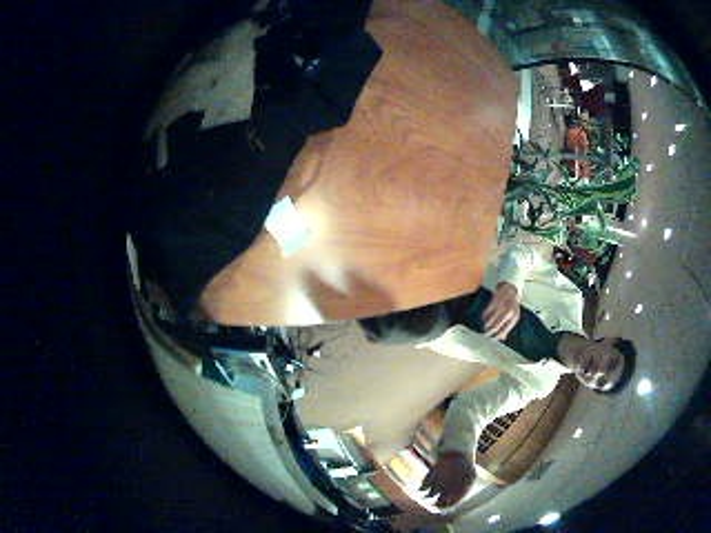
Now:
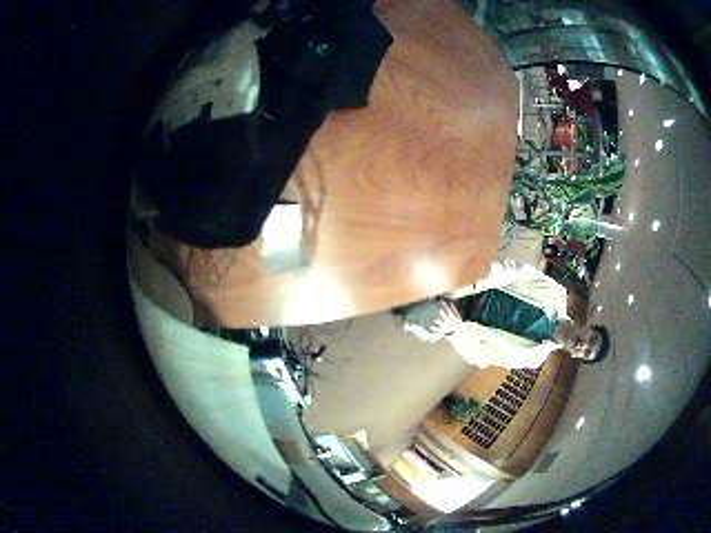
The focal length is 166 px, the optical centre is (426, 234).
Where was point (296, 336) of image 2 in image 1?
[294, 333]
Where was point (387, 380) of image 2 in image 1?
[387, 379]
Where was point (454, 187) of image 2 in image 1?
[428, 201]
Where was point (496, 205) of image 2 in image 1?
[485, 216]
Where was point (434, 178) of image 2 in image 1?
[402, 194]
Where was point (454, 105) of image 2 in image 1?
[428, 112]
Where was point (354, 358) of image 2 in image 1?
[354, 356]
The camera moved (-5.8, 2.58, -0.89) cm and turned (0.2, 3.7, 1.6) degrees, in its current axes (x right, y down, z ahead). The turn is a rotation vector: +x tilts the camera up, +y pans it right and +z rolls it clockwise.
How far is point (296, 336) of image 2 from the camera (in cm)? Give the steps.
Match in image 1: (294, 333)
Lens distortion: too large to triangulate
Depth by eye ≈ 76.9 cm
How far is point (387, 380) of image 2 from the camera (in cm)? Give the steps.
Match in image 1: (387, 379)
Lens distortion: too large to triangulate
Depth by eye ≈ 143.3 cm
